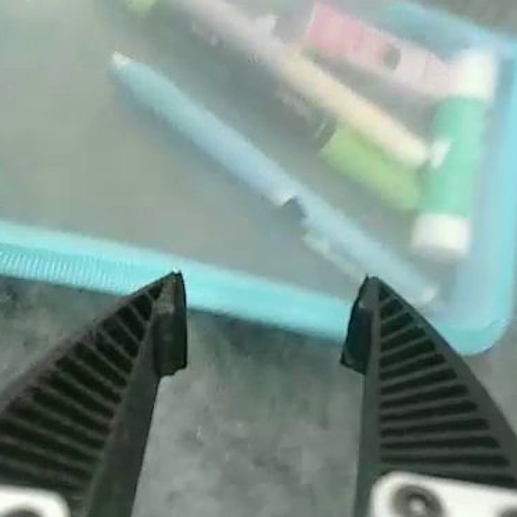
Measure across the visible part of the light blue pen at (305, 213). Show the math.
True span ≈ 13.9 cm
Endpoints: (112, 65), (423, 304)
Span in pixels = sqrt((423 - 112)^2 + (304 - 65)^2) = 392 px
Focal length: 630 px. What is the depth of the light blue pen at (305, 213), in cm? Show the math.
Distance = focal length * true span / span in pixels = 630 * 13.9 / 392 = 22.3 cm
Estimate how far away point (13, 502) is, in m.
0.070
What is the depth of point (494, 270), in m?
0.237
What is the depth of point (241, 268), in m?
0.211
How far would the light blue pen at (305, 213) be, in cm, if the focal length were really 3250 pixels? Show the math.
Distance = focal length * true span / span in pixels = 3250 * 13.9 / 392 = 115.2 cm
